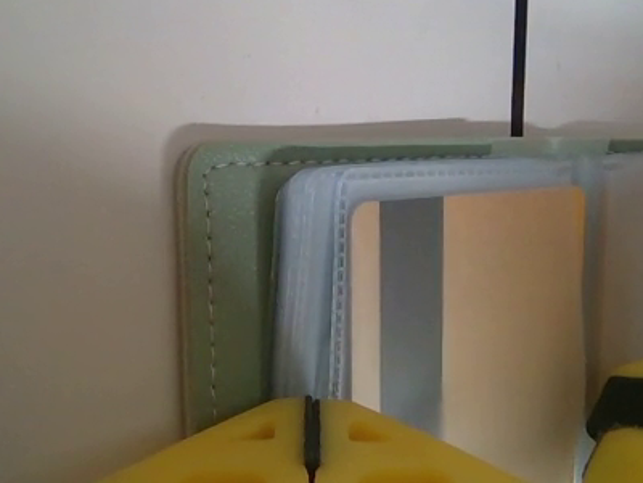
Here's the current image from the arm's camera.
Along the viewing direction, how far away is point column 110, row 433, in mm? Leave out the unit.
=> 84
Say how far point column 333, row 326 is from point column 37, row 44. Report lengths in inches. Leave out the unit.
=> 2.2
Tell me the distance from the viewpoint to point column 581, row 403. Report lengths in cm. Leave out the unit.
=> 14.3
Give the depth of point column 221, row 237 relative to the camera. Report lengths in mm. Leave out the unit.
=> 88
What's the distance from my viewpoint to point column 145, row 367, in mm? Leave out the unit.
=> 86
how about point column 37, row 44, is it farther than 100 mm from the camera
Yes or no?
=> No.
